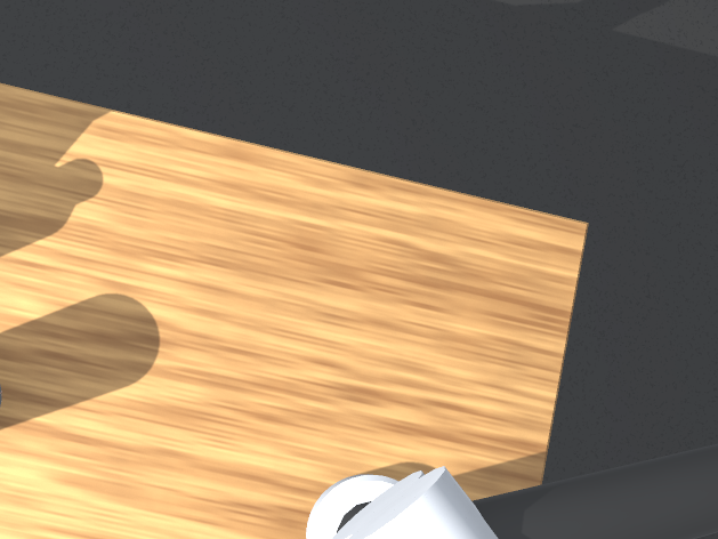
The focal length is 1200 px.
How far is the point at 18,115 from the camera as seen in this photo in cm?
91.1

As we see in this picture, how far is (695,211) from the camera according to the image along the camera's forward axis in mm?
1737

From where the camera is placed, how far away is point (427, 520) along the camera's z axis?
0.628 metres

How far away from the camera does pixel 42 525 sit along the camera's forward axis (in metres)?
0.868

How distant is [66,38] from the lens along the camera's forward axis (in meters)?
1.647

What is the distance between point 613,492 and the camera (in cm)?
70.1

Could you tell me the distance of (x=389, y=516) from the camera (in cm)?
64.1

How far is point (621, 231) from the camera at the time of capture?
5.632 ft

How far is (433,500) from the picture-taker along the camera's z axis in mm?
633
